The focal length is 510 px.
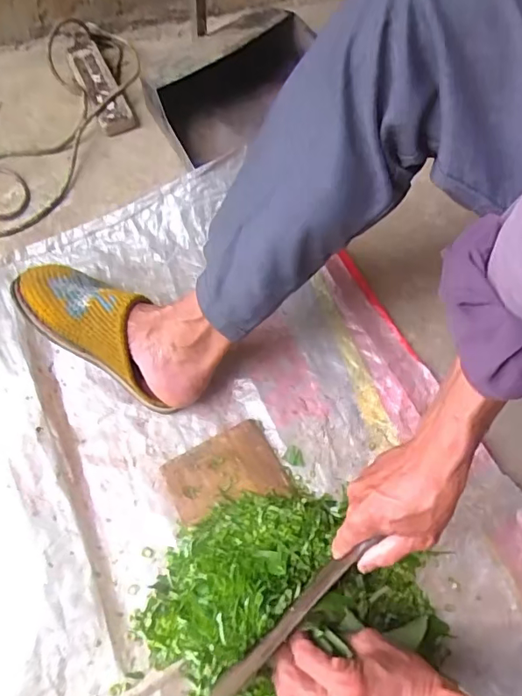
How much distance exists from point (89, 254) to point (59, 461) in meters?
0.290

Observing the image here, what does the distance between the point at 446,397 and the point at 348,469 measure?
0.248 metres

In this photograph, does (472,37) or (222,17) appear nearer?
(472,37)

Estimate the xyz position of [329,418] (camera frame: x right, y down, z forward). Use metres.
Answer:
(0.086, 0.088, 0.636)

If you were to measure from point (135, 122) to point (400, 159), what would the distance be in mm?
543

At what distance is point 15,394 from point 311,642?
442mm

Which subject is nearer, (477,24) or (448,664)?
(477,24)

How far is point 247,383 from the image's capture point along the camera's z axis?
2.138ft

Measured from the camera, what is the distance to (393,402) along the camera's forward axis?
2.132ft

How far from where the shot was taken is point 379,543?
0.437m

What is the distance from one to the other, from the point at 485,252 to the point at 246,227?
21.9 cm

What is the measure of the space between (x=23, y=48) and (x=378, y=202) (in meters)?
0.803

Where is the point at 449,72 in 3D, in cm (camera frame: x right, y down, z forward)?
(13.0, -19.0, 35.2)

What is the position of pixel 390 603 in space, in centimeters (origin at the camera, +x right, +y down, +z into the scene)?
(13.8, 27.2, 54.4)

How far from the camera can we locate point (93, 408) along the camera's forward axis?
641 mm

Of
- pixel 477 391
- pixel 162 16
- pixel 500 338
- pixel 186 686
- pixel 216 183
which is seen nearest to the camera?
pixel 500 338

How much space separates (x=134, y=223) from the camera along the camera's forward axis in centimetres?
72.3

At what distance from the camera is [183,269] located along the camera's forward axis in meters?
0.715

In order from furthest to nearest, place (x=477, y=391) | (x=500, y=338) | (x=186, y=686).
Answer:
(x=186, y=686) → (x=477, y=391) → (x=500, y=338)

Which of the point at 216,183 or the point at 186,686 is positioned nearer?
the point at 186,686

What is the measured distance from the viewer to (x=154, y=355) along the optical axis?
0.583 m

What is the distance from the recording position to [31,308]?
613 millimetres

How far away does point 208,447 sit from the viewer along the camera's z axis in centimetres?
60.8
